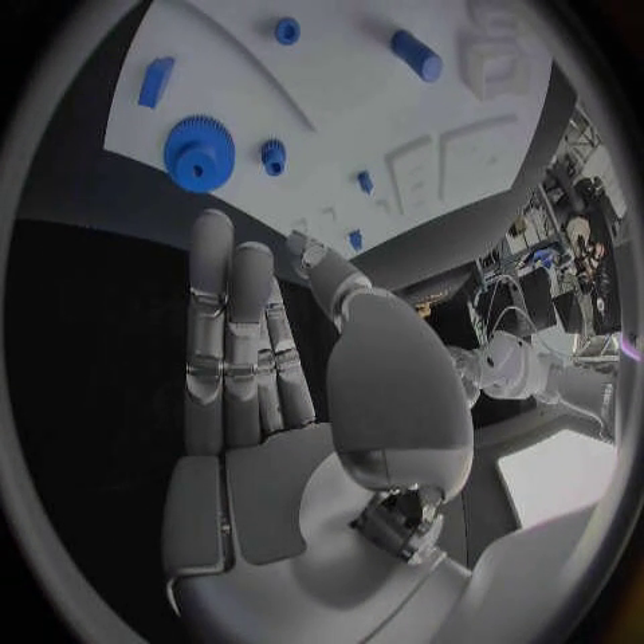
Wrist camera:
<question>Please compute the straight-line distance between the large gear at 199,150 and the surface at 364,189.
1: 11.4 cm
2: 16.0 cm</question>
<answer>2</answer>
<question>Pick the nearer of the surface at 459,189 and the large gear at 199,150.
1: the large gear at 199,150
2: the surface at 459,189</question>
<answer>1</answer>
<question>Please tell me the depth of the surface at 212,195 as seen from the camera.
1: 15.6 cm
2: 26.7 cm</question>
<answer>1</answer>
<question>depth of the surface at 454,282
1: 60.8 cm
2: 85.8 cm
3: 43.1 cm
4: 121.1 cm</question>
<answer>4</answer>
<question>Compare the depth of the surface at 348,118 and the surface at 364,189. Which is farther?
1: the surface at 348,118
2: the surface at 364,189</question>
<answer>2</answer>
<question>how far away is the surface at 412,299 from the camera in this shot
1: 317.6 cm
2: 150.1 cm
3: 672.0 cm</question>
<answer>2</answer>
